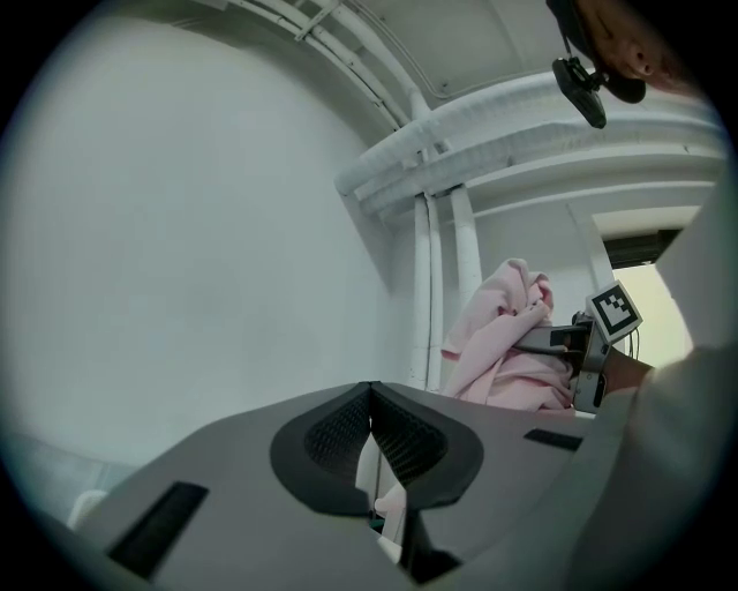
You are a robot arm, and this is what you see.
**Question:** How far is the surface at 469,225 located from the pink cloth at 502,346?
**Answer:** 63 centimetres

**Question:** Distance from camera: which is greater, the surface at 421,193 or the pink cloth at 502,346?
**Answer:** the surface at 421,193

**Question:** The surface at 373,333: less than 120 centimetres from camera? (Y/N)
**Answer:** Y

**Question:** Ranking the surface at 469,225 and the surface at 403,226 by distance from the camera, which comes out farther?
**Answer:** the surface at 403,226

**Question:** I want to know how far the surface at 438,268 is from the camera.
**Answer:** 69 centimetres

